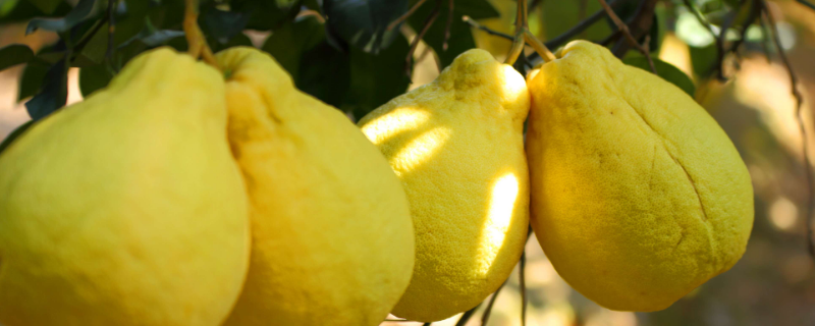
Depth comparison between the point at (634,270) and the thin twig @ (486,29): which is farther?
the thin twig @ (486,29)

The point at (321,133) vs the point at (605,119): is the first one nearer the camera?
yep

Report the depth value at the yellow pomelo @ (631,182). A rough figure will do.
33 centimeters

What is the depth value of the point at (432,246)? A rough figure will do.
31 centimeters

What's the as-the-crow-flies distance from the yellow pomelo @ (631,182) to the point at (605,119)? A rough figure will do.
3 centimeters

